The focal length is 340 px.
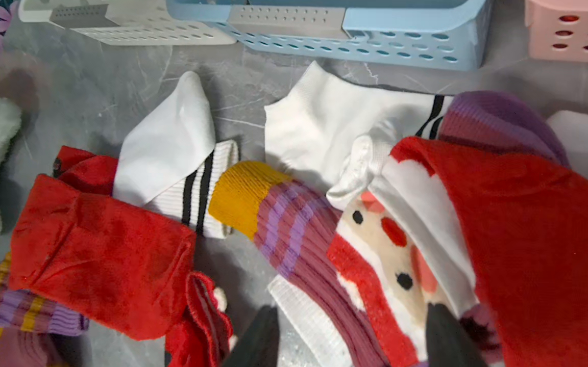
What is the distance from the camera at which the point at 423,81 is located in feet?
0.716

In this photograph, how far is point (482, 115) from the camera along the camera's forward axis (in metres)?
0.156

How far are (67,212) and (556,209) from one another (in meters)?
0.334

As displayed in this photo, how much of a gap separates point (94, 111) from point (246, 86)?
0.696 feet

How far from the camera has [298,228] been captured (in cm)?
22.5

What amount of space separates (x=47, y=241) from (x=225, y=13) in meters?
0.217

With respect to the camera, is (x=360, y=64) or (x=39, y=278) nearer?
(x=360, y=64)

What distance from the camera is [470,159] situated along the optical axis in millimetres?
150

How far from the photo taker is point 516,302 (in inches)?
5.40

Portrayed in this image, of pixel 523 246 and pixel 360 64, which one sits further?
pixel 360 64

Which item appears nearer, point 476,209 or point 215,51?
point 476,209

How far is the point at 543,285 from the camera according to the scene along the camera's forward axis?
0.447ft

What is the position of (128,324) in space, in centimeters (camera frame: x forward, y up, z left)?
(29.1, -9.4, 11.8)

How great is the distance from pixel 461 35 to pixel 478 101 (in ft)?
0.111

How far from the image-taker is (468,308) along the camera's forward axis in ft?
0.494

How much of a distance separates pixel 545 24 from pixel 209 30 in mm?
243

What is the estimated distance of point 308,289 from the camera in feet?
0.767

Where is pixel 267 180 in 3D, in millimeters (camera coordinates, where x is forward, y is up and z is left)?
(244, 4, 16)

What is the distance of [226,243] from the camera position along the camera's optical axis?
291mm

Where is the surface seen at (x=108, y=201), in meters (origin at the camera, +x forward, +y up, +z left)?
(0.319, -0.010, 0.153)

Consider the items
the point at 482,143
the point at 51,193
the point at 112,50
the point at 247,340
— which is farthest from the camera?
the point at 112,50

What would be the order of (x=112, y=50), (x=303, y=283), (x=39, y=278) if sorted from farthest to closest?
(x=112, y=50) → (x=39, y=278) → (x=303, y=283)

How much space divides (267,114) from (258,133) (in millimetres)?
20
